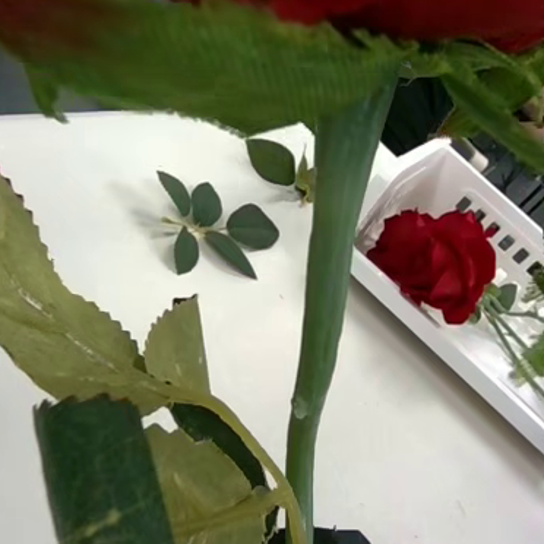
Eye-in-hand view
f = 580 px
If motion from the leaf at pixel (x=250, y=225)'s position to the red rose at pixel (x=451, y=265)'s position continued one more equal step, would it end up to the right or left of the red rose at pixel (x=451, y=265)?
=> right
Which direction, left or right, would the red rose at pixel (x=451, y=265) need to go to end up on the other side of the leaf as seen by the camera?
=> left
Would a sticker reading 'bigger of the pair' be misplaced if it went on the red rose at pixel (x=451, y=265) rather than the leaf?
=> no
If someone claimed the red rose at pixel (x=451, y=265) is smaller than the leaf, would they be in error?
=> yes
